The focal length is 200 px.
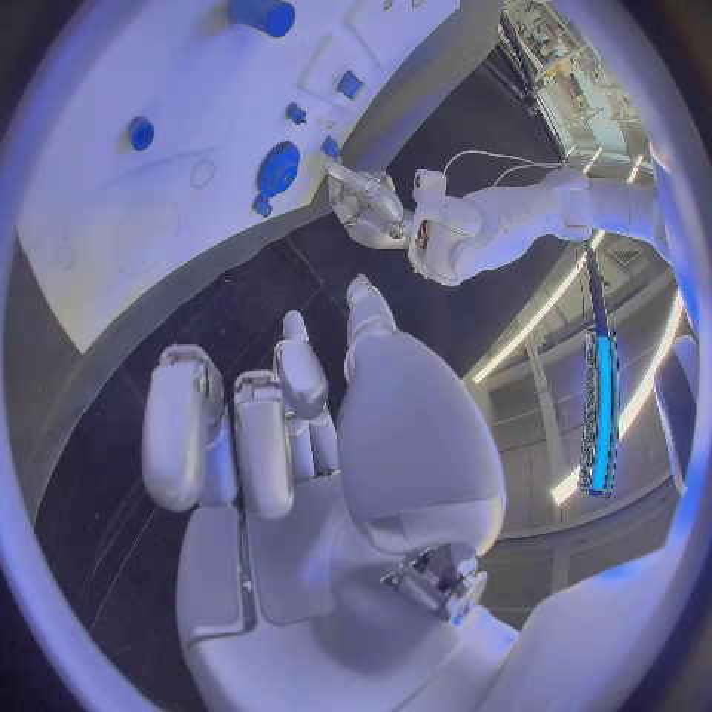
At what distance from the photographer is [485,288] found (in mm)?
993

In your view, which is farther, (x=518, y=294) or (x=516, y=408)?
(x=516, y=408)

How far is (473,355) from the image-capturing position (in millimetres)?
1159

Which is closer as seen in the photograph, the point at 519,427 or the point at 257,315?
the point at 257,315

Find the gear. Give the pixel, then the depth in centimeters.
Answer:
(278, 168), 17.3 centimeters

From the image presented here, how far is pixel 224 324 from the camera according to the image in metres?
0.64

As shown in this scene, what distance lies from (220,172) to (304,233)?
790mm

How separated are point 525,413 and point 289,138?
10.945 ft

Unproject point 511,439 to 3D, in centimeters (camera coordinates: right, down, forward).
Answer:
(238.8, 99.4, 227.2)

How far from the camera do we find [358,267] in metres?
0.96

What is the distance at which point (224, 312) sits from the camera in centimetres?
63.8

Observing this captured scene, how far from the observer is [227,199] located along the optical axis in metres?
0.16

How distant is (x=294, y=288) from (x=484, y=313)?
1.09 m

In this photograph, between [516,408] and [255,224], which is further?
[516,408]

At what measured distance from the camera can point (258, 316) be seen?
725 mm

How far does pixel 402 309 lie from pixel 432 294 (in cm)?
18.3

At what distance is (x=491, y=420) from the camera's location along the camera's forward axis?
8.174 ft

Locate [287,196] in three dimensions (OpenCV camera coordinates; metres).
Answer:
(-0.094, -0.195, 0.261)
